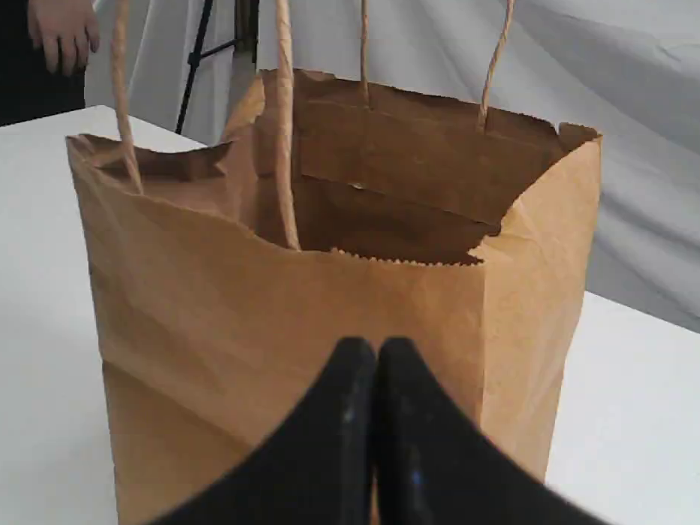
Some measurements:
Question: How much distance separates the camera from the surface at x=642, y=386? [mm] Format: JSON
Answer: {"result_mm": 581}

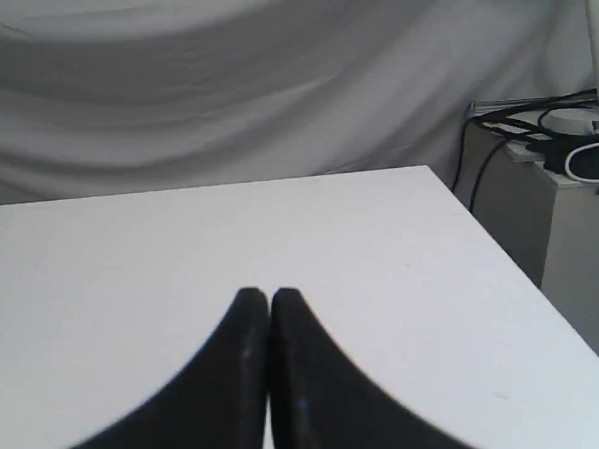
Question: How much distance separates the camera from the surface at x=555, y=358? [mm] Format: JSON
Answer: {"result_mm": 443}

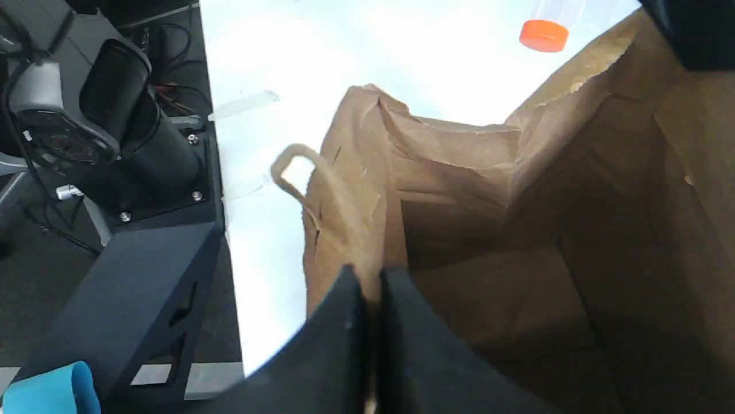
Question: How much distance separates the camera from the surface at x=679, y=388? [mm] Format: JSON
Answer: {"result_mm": 302}

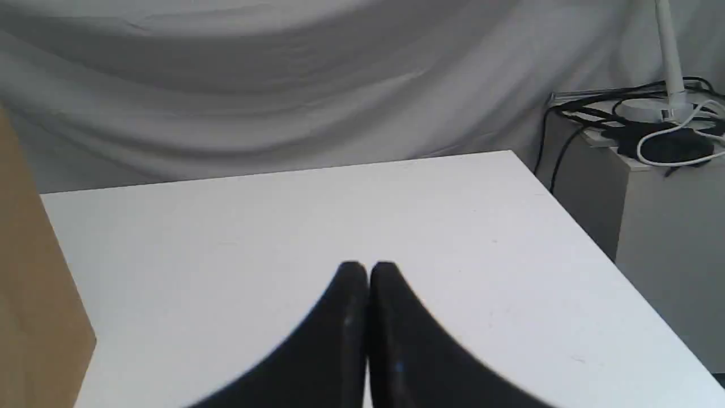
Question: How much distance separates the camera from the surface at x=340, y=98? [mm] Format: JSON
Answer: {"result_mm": 1222}

